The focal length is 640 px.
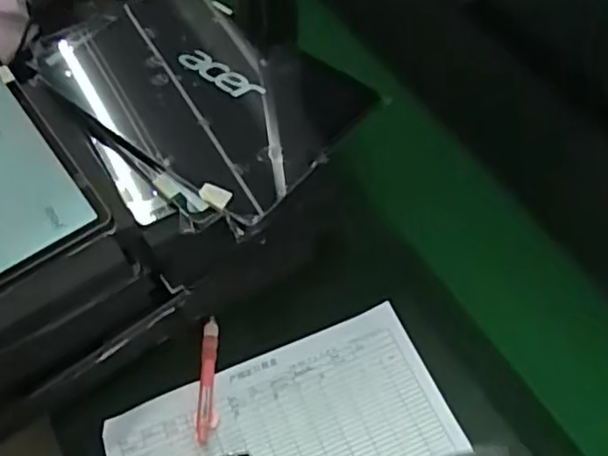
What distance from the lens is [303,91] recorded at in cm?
55.3

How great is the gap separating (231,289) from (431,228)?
10.94 inches

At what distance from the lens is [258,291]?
633 millimetres

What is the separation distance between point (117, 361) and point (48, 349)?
0.250 feet

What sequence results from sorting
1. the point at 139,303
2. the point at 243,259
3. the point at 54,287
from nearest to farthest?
the point at 54,287
the point at 139,303
the point at 243,259

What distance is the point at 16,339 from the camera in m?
0.482

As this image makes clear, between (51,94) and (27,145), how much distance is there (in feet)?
0.172

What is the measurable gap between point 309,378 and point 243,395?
65 mm

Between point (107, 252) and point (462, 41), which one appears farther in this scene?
point (462, 41)

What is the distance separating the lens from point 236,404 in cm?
58.0

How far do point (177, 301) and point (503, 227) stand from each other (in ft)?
1.388

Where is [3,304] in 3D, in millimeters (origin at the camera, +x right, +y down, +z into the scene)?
(-227, 58, 476)

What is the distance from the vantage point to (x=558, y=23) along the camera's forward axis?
1337 millimetres

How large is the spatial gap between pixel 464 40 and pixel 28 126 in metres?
0.946

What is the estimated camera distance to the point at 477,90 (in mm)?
1393

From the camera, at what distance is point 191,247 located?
56.9 centimetres

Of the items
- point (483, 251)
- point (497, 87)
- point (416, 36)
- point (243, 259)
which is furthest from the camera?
point (497, 87)

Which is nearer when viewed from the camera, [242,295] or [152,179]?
[152,179]

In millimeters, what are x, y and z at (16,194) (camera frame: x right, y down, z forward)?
(-235, -26, 520)

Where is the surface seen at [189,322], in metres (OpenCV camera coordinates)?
(-0.109, 0.091, 0.602)

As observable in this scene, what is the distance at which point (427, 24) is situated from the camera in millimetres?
1229

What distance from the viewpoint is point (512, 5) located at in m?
1.270

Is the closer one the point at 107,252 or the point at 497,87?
the point at 107,252
